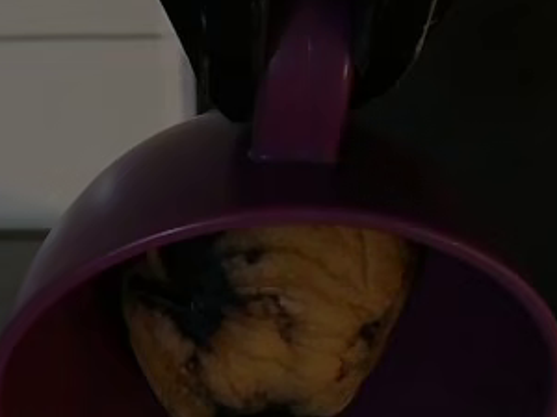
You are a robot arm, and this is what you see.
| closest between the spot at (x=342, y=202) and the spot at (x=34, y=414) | the spot at (x=342, y=202) |
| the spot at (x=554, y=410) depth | 121 millimeters |
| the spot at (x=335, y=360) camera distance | 124 millimeters |
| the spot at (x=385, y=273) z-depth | 121 millimeters |
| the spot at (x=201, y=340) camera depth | 127 millimeters |
